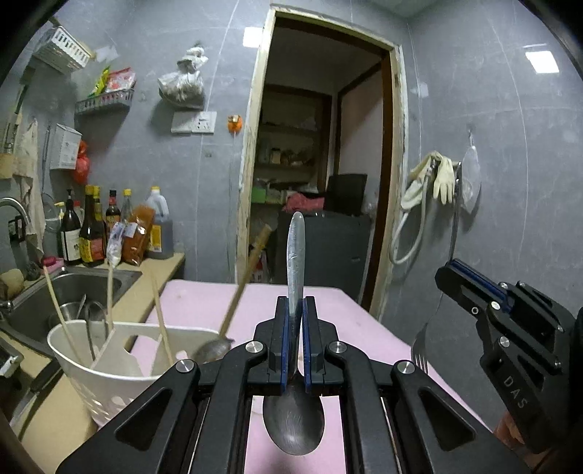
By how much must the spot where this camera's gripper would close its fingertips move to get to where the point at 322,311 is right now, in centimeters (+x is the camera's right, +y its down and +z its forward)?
(6.6, 11.1, 35.0)

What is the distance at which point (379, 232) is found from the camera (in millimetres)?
1104

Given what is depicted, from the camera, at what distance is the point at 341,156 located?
6.205 ft

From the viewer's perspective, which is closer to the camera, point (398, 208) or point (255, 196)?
point (398, 208)

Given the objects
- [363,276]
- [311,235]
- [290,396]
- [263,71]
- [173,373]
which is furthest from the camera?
[363,276]

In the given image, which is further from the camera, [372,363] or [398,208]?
[398,208]

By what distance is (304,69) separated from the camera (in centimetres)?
170.7

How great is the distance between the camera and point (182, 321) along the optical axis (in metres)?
0.375

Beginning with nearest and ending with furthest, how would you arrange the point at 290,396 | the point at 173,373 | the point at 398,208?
the point at 173,373 → the point at 290,396 → the point at 398,208

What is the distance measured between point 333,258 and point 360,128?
3.445 ft

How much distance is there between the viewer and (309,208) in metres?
1.885

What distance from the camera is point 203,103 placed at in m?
0.665

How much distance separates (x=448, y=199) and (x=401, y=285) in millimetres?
531

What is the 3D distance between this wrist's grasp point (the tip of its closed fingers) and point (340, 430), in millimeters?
199

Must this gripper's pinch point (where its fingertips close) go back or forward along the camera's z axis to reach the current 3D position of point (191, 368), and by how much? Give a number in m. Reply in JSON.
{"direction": "back", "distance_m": 0.065}

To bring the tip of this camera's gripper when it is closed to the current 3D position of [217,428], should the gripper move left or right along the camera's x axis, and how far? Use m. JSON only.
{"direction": "left", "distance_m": 0.019}

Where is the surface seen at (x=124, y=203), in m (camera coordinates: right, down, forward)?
(-0.645, -0.163, 0.670)

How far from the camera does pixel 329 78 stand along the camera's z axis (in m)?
1.791

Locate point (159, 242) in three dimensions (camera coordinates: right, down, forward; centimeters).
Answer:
(-45.6, -1.2, 66.7)

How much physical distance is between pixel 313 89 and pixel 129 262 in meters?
2.155

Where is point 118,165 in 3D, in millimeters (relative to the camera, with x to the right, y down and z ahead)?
(-680, -314, 637)

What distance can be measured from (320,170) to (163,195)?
166.3 centimetres

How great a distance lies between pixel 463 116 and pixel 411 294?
908 millimetres

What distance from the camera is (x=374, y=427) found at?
0.041 metres

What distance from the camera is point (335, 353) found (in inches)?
2.99

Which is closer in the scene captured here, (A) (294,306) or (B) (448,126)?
(A) (294,306)

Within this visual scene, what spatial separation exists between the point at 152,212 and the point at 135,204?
153 millimetres
